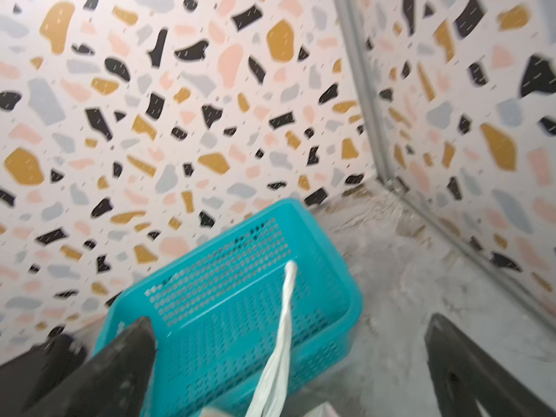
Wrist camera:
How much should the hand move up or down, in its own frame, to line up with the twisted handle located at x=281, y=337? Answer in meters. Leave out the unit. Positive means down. 0.160
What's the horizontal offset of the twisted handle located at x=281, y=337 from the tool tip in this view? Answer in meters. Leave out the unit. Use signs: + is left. 0.011
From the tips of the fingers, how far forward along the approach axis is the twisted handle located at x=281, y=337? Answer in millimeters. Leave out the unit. 107
